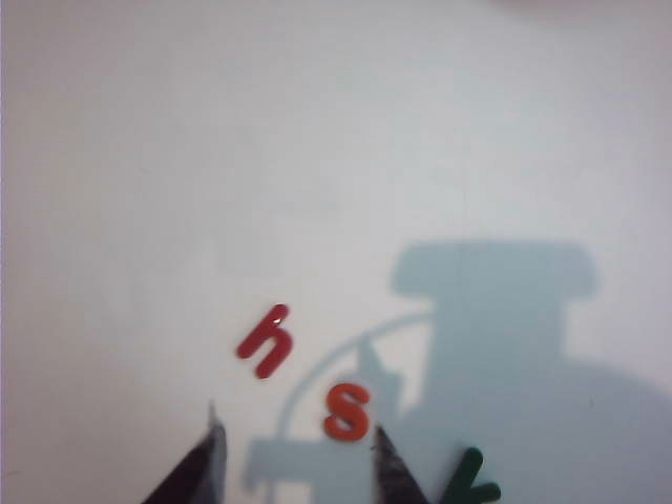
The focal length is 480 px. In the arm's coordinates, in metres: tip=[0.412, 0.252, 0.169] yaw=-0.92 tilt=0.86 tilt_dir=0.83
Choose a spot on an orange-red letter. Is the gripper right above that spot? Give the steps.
Orange-red letter: at (347, 398)
Going straight down, the gripper lands at: (380, 415)
Gap right in the image ≈ -0.015 m
Gap up in the image ≈ 0.007 m
Image right, in the arm's axes = (cos(yaw), sin(yaw)) = (cos(-0.92), sin(-0.92)) = (0.606, -0.796)
Image up, in the arm's axes = (-sin(yaw), cos(yaw)) = (0.796, 0.606)
Move = gap right × image right + gap up × image up = -0.015 × (0.606, -0.796) + 0.007 × (0.796, 0.606) = (-0.004, 0.016) m
Goal = tip + move = (0.412, 0.252) + (-0.004, 0.016) = (0.408, 0.268) m
Distance to move = √((-0.004)² + 0.016²) = 0.016 m
Lined up (within 0.02 m)? 0.016 < 0.02, so yes
